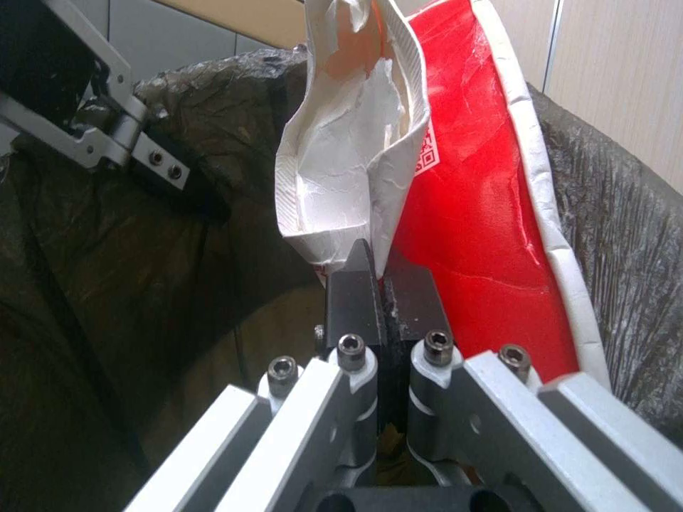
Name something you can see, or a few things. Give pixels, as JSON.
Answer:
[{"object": "wrapper", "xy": [456, 214]}]

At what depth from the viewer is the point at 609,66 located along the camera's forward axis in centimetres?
85.7

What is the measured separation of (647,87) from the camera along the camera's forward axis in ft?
2.61

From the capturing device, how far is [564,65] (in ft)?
3.11
